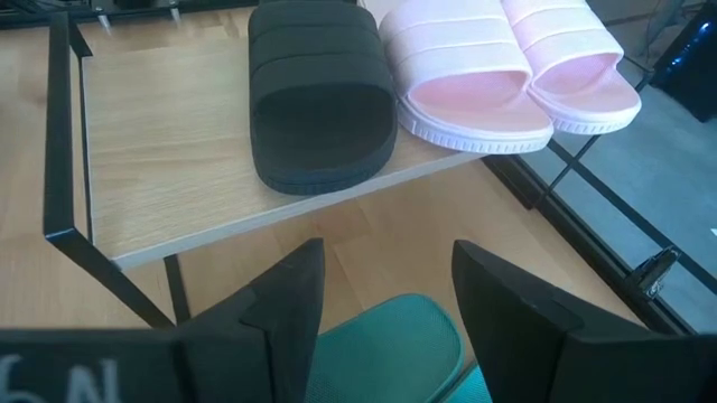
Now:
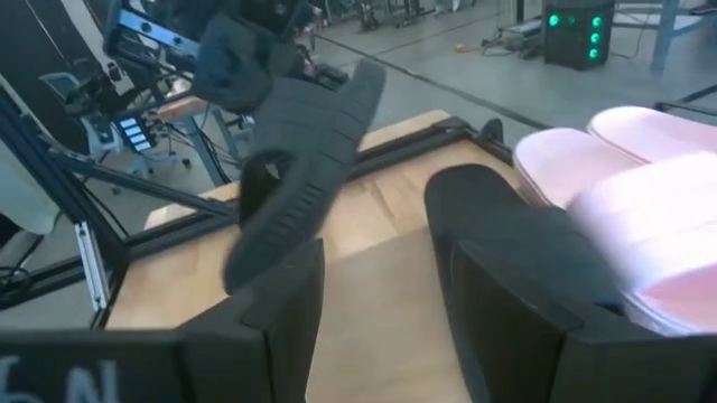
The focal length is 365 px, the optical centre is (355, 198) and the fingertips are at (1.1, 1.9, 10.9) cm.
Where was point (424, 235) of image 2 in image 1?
[249, 41]
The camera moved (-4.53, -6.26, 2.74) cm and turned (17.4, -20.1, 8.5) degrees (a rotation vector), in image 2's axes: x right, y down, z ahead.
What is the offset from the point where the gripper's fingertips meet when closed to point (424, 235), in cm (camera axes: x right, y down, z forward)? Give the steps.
Same point in image 1: (249, 41)
Lens distortion: small
Without the rotation = (249, 41) rotated by (-17.4, 20.1, -8.5) degrees = (371, 171)
Disparity in y = 171 - 235 = -64 px
Pixels from centre = 171 - 198 = -27 px
Depth = (focal length * move down - pixels from centre * move ahead) / disparity = (365 * (-6.26) - (-27) * 2.74) / (-64) = (-2284.9 - (-73.98)) / (-64) = -2210.92 / (-64) = 34.5 cm
Right of the camera = (x - centre x) * depth / focal length = (424 - 355) * 34.5 / 365 = 6.5 cm
Down from the camera = (y - centre y) * depth / focal length = (235 - 198) * 34.5 / 365 = 3.5 cm
From the fingertips = (right, down, depth) - fingertips = (6.5, 3.5, 34.5) - (1.1, 1.9, 10.9) = (5.4, 1.6, 23.6) cm
Between the fingers? no
